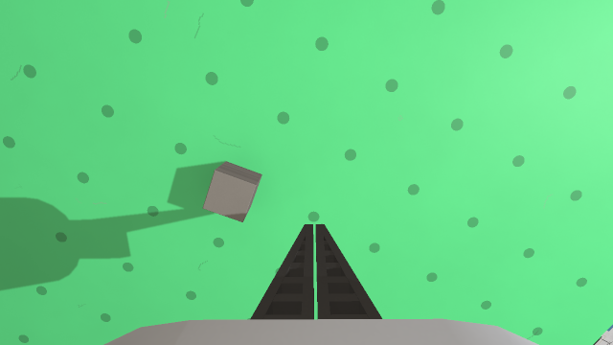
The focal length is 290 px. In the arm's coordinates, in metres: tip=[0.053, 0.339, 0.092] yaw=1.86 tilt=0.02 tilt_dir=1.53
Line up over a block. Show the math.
Block: pixel (232, 191)
Going straight down, the gripper lands at: (312, 193)
Error right in the picture ≈ -0.044 m
Error up in the picture ≈ 0.011 m
Picture right, in the arm's axes = (cos(yaw), sin(yaw)) = (cos(1.86), sin(1.86)) = (-0.285, 0.958)
Picture up, in the arm's axes = (-sin(yaw), cos(yaw)) = (-0.958, -0.285)
Move = error right × picture right + error up × picture up = -0.044 × (-0.285, 0.958) + 0.011 × (-0.958, -0.285) = (0.002, -0.045) m
Target = tip + move = (0.053, 0.339) + (0.002, -0.045) = (0.055, 0.294) m
Distance to move = √(0.002² + (-0.045)²) = 0.045 m
Lined up before moving (within 0.02 m)? 0.045 ≥ 0.02, so no
